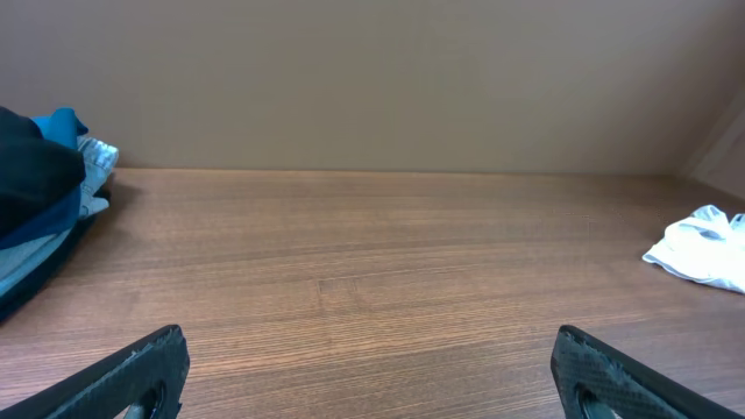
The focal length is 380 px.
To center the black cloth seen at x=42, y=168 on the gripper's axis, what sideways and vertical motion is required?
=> Left 28.8 centimetres; down 3.8 centimetres
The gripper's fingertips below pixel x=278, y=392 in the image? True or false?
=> False
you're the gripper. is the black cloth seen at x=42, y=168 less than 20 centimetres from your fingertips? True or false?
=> False
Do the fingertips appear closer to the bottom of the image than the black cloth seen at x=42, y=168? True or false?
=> True
